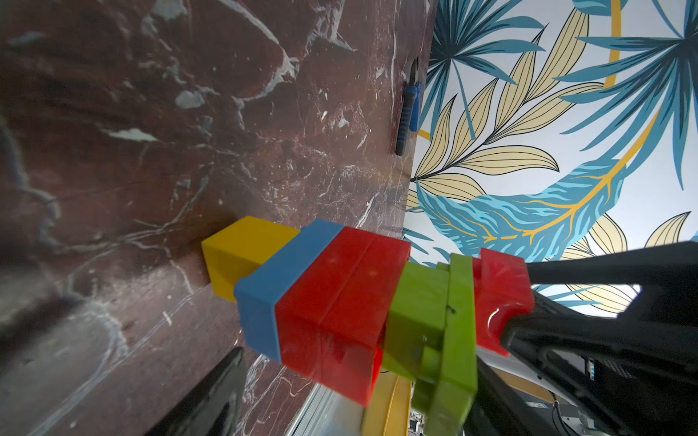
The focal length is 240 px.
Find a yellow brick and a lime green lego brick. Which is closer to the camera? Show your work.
Yellow brick: at (243, 246), depth ≈ 12.1 cm
Lime green lego brick: at (415, 321), depth ≈ 8.4 cm
Comparison: 8.4 < 12.1
Answer: lime green lego brick
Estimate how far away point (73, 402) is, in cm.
9.1
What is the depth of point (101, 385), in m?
0.10
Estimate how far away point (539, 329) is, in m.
0.10
